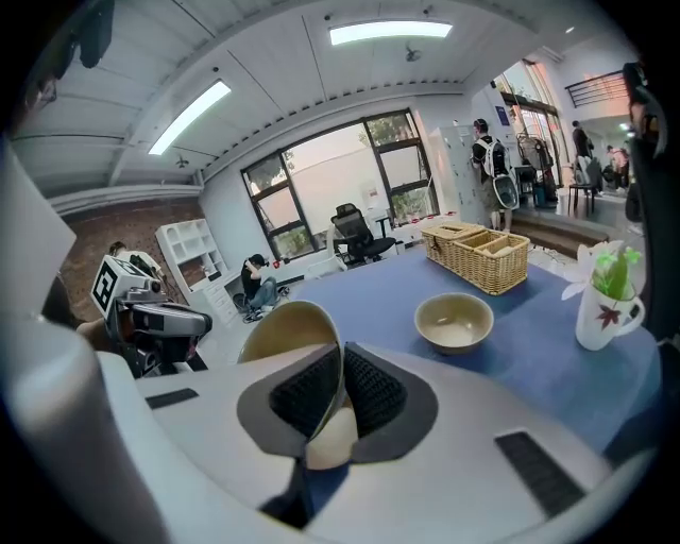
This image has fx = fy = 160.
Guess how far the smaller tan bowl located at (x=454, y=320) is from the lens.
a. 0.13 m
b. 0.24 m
b. 0.24 m
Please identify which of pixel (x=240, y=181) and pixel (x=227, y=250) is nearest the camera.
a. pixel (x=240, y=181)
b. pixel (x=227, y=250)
a. pixel (x=240, y=181)
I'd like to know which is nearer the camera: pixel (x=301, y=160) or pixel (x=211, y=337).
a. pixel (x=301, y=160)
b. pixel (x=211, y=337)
b. pixel (x=211, y=337)
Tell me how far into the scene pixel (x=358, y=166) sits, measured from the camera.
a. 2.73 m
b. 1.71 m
a. 2.73 m
